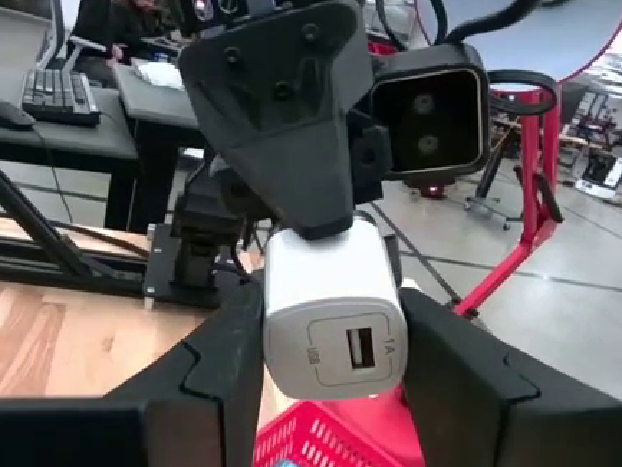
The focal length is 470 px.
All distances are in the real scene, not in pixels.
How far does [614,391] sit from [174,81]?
8.619ft

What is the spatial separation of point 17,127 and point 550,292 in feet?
11.916

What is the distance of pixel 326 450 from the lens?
0.420m

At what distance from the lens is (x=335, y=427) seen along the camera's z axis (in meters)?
0.414

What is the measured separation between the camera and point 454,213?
4.825 metres

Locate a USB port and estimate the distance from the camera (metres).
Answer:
(364, 348), 0.089 metres

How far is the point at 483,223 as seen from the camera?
4.732m

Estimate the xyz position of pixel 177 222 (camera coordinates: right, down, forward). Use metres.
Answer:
(-0.162, -0.014, 0.555)

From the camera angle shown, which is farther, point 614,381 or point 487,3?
point 614,381

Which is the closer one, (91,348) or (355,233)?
(355,233)

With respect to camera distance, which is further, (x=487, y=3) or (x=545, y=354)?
(x=545, y=354)

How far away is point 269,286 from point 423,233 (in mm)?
3972

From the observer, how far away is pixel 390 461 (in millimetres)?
385

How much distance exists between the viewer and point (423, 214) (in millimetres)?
4475

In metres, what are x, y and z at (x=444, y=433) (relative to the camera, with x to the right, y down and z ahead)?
(0.022, 0.033, 0.079)

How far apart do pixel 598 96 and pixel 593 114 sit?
189mm

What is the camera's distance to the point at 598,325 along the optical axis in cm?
320.8

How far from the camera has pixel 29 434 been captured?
35 mm
